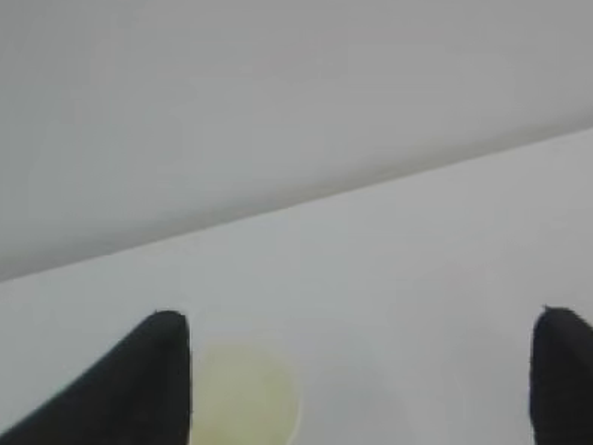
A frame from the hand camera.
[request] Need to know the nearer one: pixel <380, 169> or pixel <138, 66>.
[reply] Pixel <138, 66>.
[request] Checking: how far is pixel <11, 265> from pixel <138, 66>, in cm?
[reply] Somewhere around 17.0 cm.
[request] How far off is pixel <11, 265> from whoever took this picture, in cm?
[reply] Looks like 50.8 cm.
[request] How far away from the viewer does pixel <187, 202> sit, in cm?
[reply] Approximately 51.1 cm.
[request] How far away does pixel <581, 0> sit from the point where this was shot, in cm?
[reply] Pixel <581, 0> sits about 48.0 cm away.
